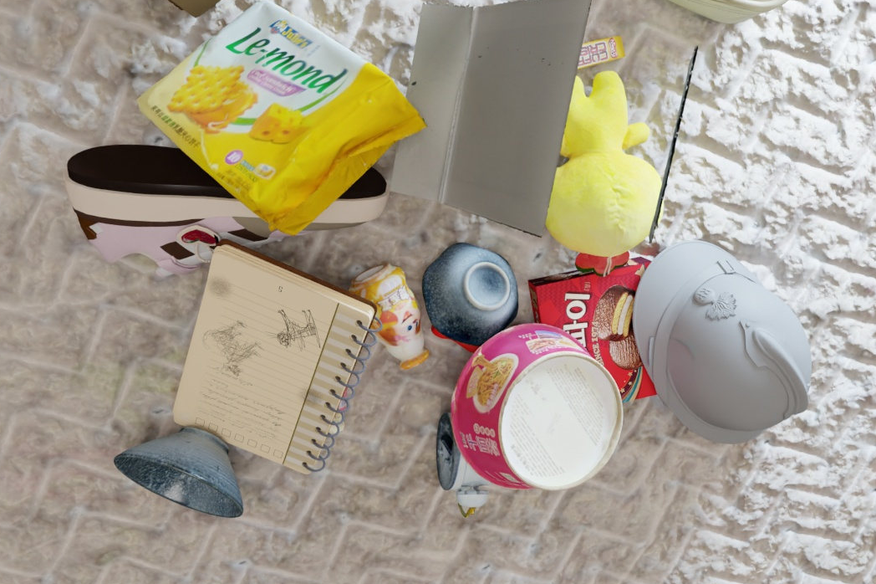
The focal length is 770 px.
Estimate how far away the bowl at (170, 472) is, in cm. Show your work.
Opposite edges: (115, 456), (243, 508)
Real size ≈ 14.2 cm
Size in pixels = √((243 - 115)² + (508 - 456)²) = 138 px
Depth = focal length × real size / size in pixels = 770 × 14.2 / 138 = 79.2 cm
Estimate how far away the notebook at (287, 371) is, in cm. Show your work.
Opposite edges: (303, 273), (234, 446)
Real size ≈ 18.3 cm
Size in pixels = √((303 - 234)² + (446 - 273)²) = 186 px
Depth = focal length × real size / size in pixels = 770 × 18.3 / 186 = 75.8 cm
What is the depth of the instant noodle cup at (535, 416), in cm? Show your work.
Opposite edges: (450, 407), (622, 407)
Real size ≈ 17.4 cm
Size in pixels = 622 - 450 = 172 px
Depth = focal length × real size / size in pixels = 770 × 17.4 / 172 = 77.9 cm
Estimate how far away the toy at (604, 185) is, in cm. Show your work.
Opposite edges: (616, 73), (576, 265)
Real size ≈ 20.3 cm
Size in pixels = √((616 - 576)² + (265 - 73)²) = 196 px
Depth = focal length × real size / size in pixels = 770 × 20.3 / 196 = 79.8 cm
